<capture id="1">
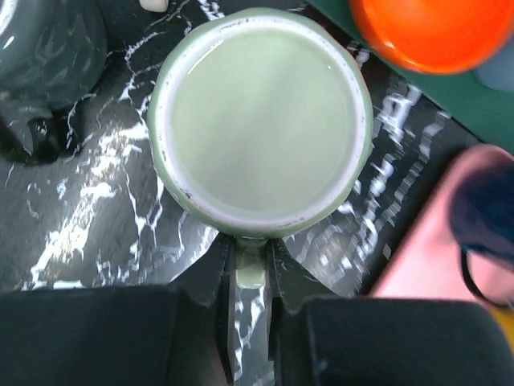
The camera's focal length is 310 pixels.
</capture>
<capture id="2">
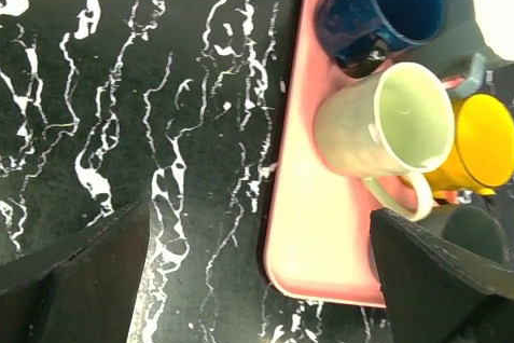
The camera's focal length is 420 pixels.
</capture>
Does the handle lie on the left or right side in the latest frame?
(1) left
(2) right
2
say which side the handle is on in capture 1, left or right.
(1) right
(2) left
2
